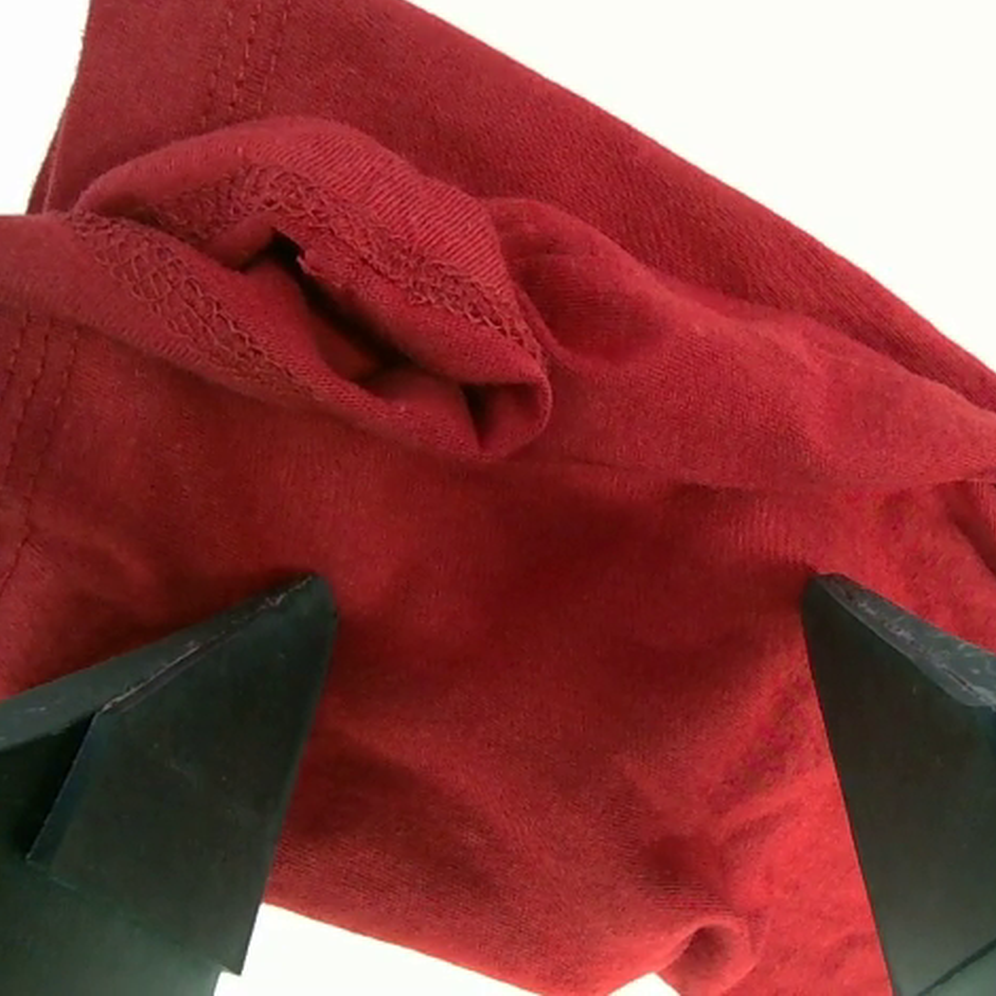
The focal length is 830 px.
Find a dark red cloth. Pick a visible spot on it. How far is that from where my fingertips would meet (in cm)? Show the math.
Where the fingertips would meet: at (560, 589), depth ≈ 14.9 cm
Dark red cloth: at (348, 306), depth ≈ 11.6 cm
Forward = object depth − fingertip depth = 11.6 − 14.9 = -3.3 cm
Right of the fingertips ≈ -2.8 cm
Down from the fingertips ≈ -4.3 cm
Distance = √(forward² + right² + down²) = √((-3.3)² + (-2.8)² + (-4.3)²) = 6.1 cm
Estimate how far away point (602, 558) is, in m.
0.148
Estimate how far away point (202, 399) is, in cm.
11.9
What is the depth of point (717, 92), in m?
0.145
